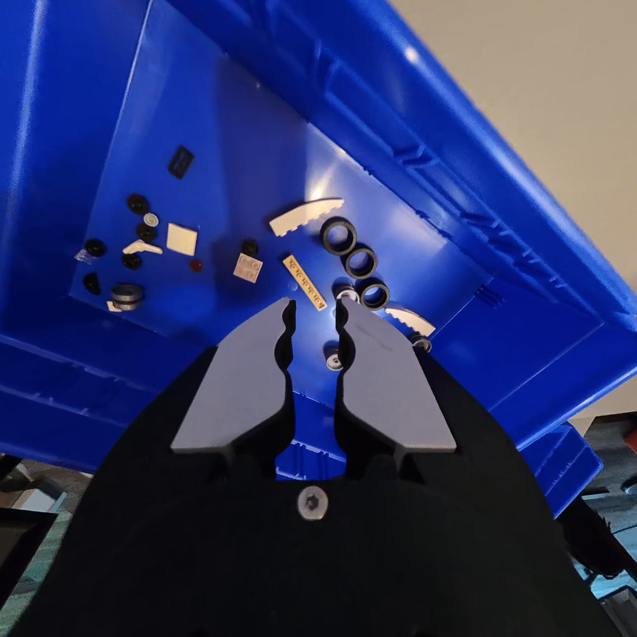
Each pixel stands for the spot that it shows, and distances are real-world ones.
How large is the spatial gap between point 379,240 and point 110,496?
0.601 ft

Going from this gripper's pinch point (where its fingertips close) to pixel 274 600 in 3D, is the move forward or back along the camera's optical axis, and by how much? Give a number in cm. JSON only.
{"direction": "back", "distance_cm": 10.5}

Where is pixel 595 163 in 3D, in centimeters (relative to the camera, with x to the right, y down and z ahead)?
(18.2, -10.2, 17.6)

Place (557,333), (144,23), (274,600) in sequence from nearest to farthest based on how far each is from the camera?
(274,600) → (144,23) → (557,333)

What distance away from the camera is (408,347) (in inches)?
3.70

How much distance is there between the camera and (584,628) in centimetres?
3.9

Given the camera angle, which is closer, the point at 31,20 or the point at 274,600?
the point at 274,600

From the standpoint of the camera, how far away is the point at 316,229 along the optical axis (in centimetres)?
18.1

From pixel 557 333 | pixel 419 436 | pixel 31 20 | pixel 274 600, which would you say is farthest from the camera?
pixel 557 333

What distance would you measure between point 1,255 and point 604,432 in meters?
2.710

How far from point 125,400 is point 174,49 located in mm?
194

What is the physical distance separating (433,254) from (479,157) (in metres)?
0.118

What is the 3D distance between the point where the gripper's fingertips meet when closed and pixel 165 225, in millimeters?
115

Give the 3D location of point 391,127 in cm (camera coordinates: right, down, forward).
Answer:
(2.8, -7.2, 10.1)

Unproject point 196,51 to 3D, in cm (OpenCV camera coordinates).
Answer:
(-6.1, -13.4, 13.4)

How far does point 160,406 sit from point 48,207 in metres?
0.140

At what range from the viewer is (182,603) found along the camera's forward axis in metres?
0.039

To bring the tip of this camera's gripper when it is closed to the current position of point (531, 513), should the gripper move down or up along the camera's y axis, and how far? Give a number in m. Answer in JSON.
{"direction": "down", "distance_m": 0.046}

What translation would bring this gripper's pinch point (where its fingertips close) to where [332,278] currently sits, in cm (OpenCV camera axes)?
(1.1, -2.1, 5.6)

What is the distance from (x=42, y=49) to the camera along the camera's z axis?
0.098m

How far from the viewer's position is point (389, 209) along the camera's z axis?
0.585 feet

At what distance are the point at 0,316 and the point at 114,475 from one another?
6.36 inches

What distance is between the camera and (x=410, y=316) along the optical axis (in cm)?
21.4

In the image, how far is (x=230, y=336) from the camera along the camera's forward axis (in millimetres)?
100

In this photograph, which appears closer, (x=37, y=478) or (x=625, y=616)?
(x=625, y=616)

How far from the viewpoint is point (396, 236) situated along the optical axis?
0.188 metres

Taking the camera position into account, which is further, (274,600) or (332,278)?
(332,278)
